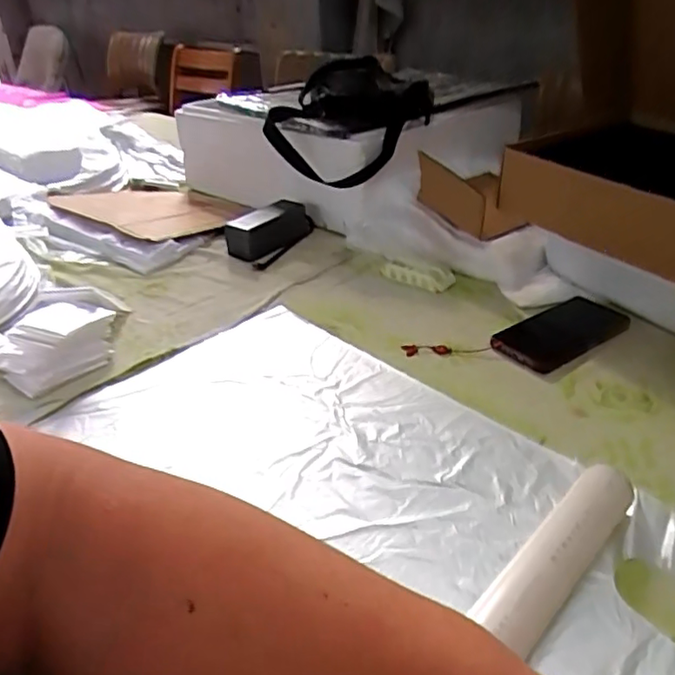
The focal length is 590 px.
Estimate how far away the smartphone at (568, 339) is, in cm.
69.8
